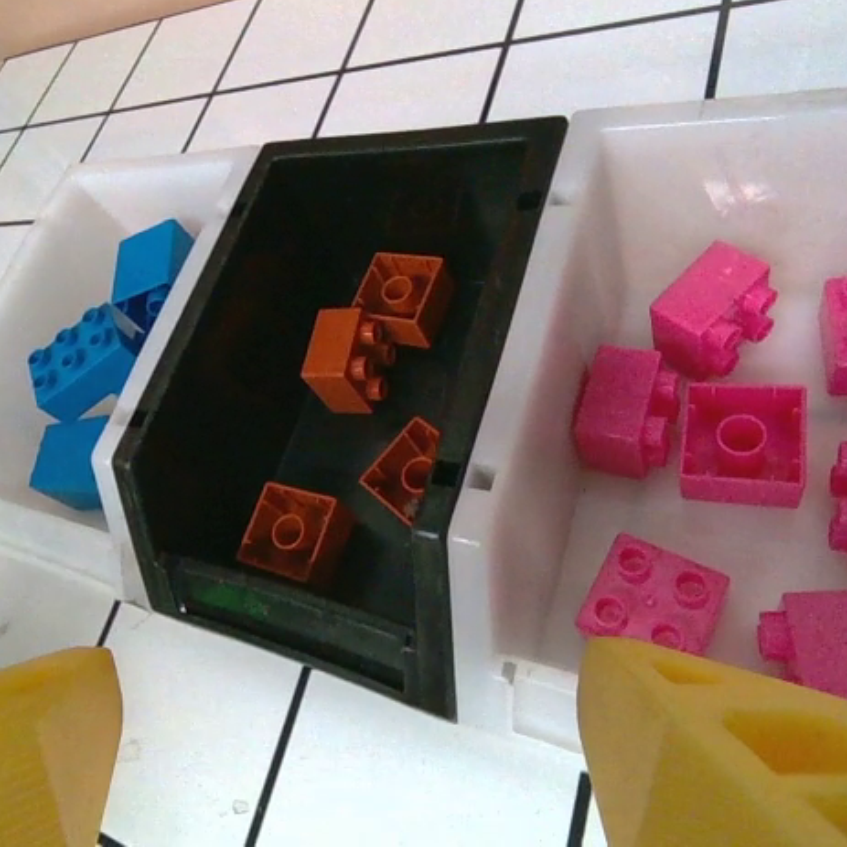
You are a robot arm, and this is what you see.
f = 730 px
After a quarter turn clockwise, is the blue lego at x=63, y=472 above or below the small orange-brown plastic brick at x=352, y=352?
Above.
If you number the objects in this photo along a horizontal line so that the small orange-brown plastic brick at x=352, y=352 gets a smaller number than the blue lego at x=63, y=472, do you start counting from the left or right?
Right.
